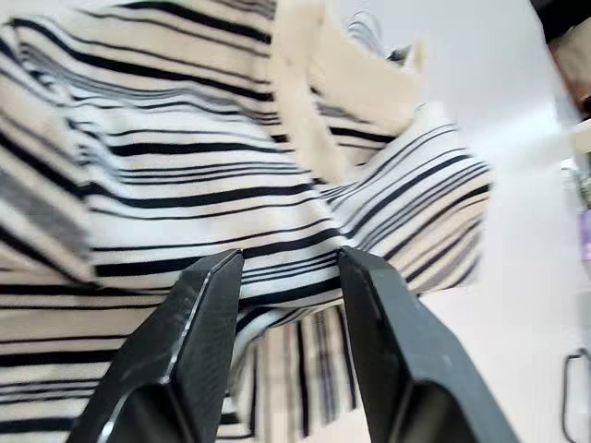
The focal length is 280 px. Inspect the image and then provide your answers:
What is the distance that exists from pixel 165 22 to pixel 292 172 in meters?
0.084

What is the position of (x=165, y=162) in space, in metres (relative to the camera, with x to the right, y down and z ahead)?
(-0.049, -0.029, 0.108)

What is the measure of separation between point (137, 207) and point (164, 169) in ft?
0.062

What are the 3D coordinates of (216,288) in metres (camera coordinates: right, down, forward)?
(-0.020, 0.013, 0.072)

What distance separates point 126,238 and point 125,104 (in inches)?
2.35

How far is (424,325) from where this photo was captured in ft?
0.196

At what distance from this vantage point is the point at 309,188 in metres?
0.122

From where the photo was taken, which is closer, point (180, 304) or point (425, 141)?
point (180, 304)

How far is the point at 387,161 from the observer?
0.480ft

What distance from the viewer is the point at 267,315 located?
10.4 centimetres

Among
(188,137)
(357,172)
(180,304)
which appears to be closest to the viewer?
(180,304)

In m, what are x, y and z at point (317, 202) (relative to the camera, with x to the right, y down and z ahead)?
(0.010, -0.015, 0.118)

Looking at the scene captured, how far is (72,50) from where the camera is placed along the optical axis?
108 millimetres

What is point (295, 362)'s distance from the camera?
122 mm

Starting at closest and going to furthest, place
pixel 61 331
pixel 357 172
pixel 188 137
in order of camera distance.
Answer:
pixel 61 331 → pixel 188 137 → pixel 357 172

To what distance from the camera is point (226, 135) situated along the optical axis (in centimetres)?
12.3

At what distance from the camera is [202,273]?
73mm

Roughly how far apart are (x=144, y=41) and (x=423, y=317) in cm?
14.8

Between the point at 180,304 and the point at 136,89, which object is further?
the point at 136,89

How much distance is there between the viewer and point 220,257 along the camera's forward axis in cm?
8.4

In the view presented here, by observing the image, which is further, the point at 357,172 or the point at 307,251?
the point at 357,172

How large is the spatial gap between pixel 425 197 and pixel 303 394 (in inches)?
4.10

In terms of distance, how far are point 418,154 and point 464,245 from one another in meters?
0.050
